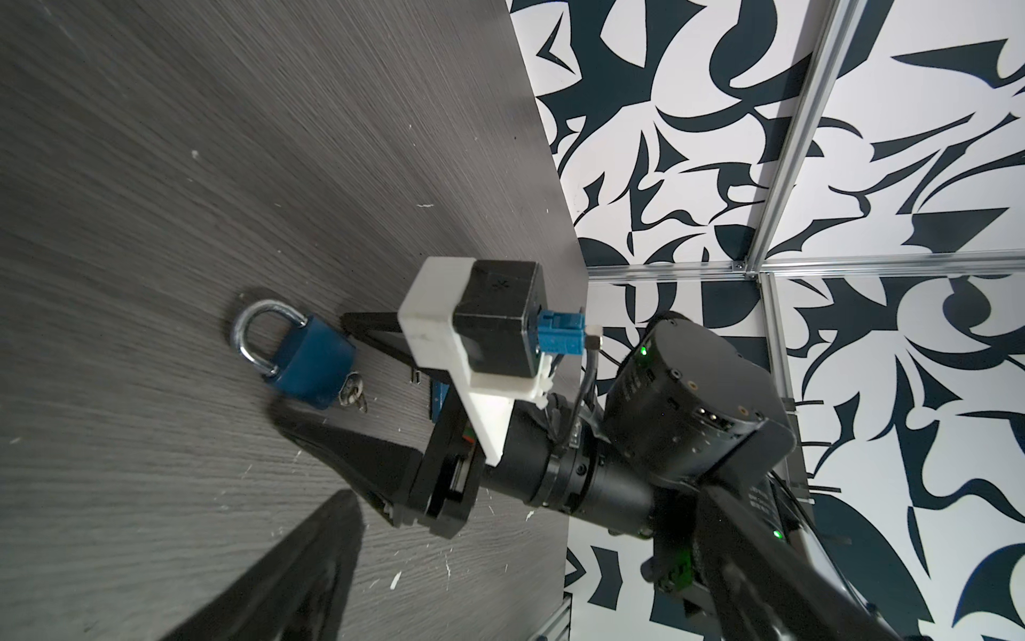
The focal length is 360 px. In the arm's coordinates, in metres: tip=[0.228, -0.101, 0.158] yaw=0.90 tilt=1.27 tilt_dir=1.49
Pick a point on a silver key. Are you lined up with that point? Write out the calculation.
Silver key: at (353, 396)
Going straight down, the gripper lands at: (176, 456)
Gap right in the picture: about 0.088 m
Gap up in the picture: about 0.011 m
Picture right, in the arm's axes = (cos(yaw), sin(yaw)) = (cos(0.90), sin(0.90)) = (0.622, 0.783)
Picture up, in the arm's axes = (-sin(yaw), cos(yaw)) = (-0.783, 0.622)
Move = gap right * picture right + gap up * picture up = 0.088 * (0.622, 0.783) + 0.011 * (-0.783, 0.622) = (0.046, 0.076) m
Target = tip + move = (0.228, -0.101) + (0.046, 0.076) = (0.274, -0.025) m
Distance to move = sqrt(0.046^2 + 0.076^2) = 0.089 m
Lined up (within 0.02 m)? 0.089 >= 0.02, so no
